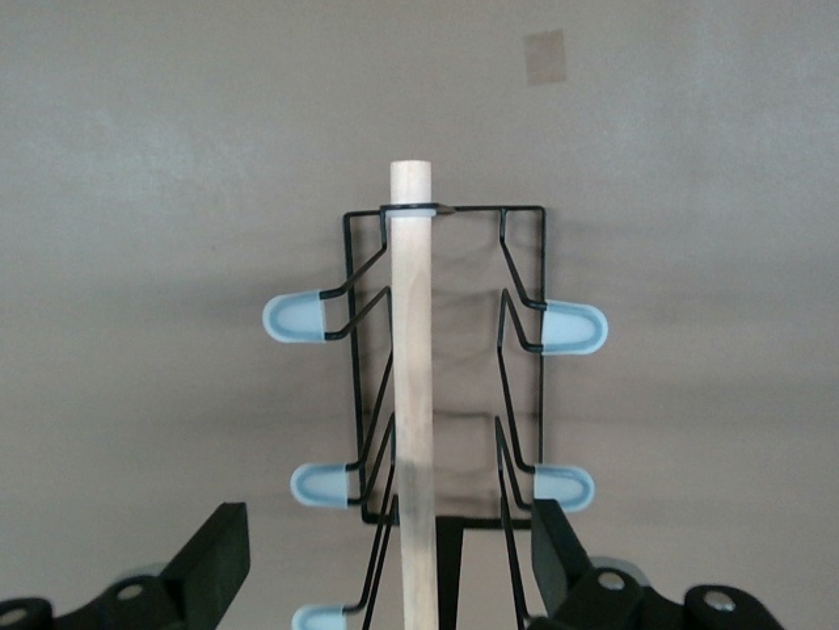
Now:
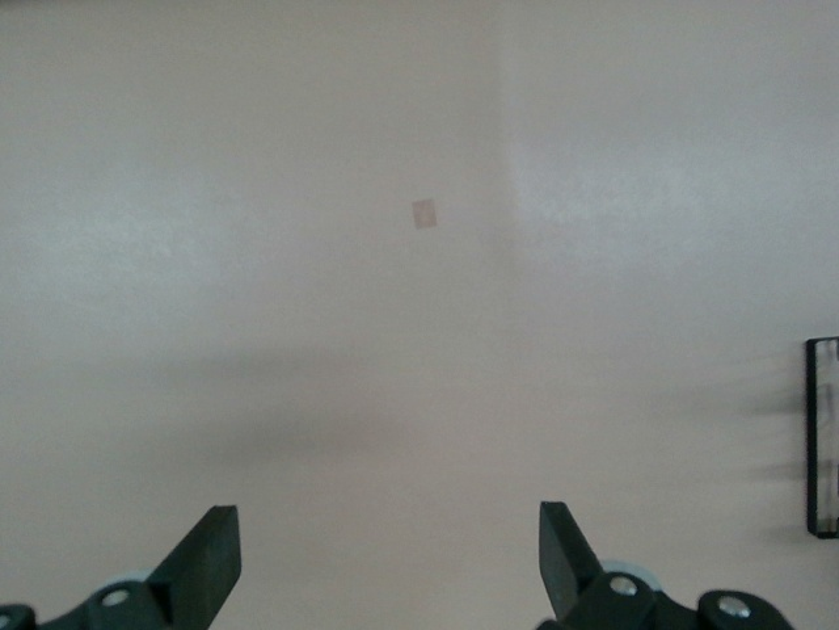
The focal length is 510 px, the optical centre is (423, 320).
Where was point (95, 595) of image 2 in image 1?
on the gripper
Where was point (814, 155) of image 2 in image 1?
out of view
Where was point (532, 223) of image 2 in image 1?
[746, 78]
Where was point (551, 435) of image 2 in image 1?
[728, 449]
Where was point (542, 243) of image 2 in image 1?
[758, 116]
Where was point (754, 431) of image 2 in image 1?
out of view
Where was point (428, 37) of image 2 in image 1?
out of view
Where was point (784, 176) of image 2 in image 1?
out of view
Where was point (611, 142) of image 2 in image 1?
out of view
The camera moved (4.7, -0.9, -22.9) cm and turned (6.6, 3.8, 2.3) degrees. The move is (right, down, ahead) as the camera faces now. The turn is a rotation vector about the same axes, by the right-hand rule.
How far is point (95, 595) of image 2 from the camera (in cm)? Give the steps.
Match in image 1: it moves with the camera, so can't triangulate
Estimated depth ~ 10.4 cm
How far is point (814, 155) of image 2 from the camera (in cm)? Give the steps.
Match in image 1: out of view, so can't triangulate
Estimated depth ~ 53.7 cm
